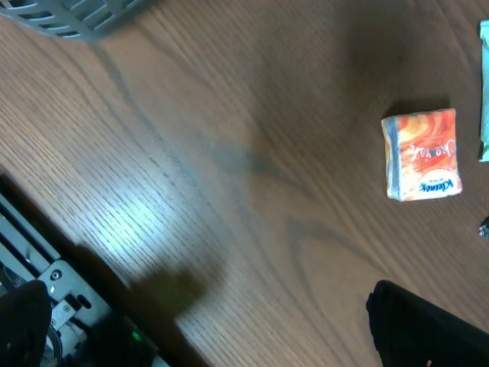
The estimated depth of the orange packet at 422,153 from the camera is 27.0 cm.
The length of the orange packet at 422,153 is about 7.2 cm.
